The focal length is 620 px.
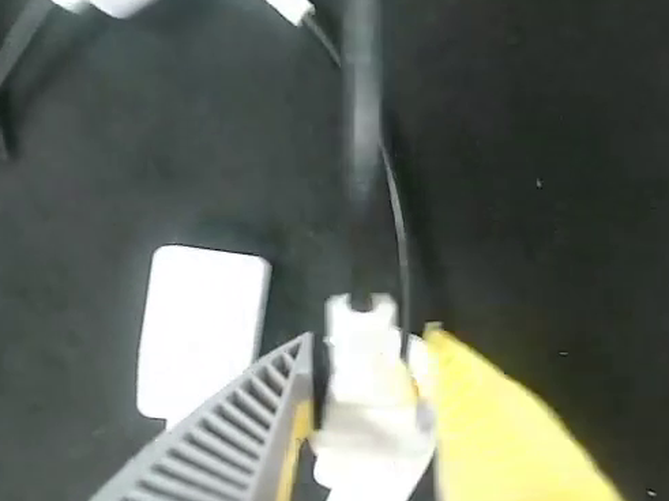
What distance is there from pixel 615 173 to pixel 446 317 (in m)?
0.070

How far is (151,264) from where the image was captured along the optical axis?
0.194m

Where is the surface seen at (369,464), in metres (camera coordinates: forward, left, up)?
(0.125, -0.007, -0.043)

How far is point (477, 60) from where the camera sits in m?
0.193

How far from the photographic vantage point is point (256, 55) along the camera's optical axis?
0.636 ft

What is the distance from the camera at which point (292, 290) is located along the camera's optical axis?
7.63 inches

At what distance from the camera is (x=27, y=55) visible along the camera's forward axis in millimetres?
195

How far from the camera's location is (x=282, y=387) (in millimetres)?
111

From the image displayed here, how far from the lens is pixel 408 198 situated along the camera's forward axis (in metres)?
0.193

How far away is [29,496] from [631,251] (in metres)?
0.203

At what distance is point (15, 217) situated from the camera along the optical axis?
0.195 meters

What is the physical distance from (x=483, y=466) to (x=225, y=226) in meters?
0.123

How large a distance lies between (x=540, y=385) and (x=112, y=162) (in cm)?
15.0

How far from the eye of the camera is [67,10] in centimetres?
19.4

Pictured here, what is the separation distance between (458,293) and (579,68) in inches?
3.15

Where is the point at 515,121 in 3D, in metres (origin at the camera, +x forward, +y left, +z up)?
(0.193, -0.057, 0.040)

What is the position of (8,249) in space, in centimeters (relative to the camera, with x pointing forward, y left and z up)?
(19.5, 10.0, 0.0)
